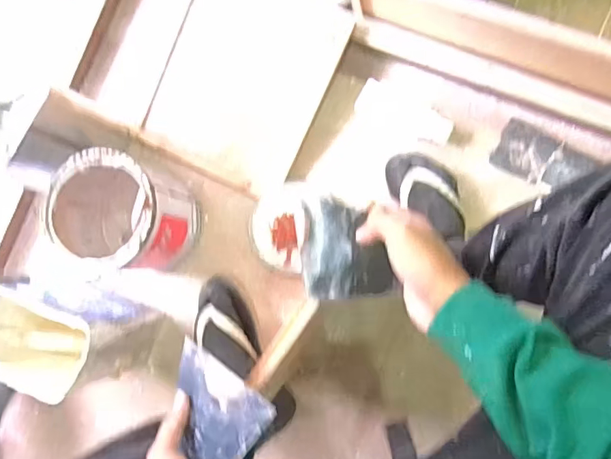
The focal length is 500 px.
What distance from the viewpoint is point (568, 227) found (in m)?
0.41

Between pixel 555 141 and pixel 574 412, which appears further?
pixel 555 141

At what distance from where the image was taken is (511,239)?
0.52 m

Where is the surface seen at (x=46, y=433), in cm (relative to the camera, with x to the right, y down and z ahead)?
(-44.6, 35.1, 85.7)

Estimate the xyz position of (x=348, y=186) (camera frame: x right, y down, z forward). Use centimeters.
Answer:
(7.3, -7.3, 83.3)

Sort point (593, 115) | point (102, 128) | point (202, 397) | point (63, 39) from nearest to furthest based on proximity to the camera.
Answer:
point (202, 397), point (593, 115), point (102, 128), point (63, 39)

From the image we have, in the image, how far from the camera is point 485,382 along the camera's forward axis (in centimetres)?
36.8

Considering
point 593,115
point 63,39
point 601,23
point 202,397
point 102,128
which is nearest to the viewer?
point 202,397

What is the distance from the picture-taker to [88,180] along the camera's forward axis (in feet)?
2.57

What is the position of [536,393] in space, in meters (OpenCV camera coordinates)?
(0.161, 0.114, 0.348)

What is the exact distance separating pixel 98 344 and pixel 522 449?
1.675 ft

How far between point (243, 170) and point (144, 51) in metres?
0.26

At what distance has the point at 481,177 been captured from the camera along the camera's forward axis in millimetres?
785

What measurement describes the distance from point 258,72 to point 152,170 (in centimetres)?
25.1

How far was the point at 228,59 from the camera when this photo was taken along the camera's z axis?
0.82 meters

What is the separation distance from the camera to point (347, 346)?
82.2cm

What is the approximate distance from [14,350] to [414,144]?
658 millimetres

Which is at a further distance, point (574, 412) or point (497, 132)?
point (497, 132)

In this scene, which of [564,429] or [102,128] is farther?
[102,128]

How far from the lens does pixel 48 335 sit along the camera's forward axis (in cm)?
69.2

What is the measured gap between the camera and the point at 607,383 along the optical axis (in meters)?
0.34

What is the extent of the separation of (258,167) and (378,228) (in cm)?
43.6

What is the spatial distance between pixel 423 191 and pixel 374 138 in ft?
0.46
